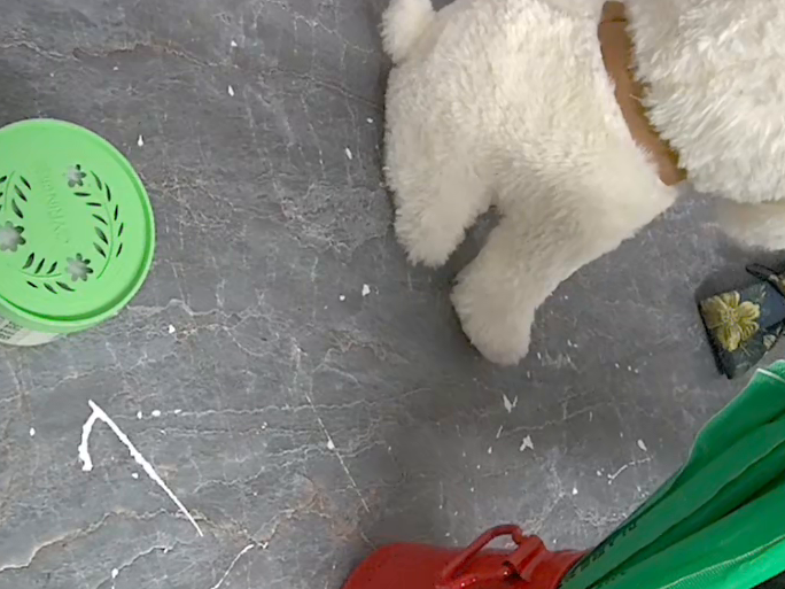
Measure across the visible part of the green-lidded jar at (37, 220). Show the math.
Actual size ≈ 6.7 cm
Endpoints: (7, 126), (74, 333)
Apparent size = √((74 − 7)² + (333 − 126)²) = 218 px
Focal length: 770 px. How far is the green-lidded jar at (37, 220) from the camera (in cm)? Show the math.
Distance = focal length × actual size ÷ apparent size = 770 × 6.7 ÷ 218 = 23.7 cm
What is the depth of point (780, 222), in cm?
33.6
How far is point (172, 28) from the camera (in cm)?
35.6
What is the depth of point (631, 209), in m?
0.361
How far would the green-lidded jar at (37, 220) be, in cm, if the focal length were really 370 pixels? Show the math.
Distance = focal length × actual size ÷ apparent size = 370 × 6.7 ÷ 218 = 11.4 cm
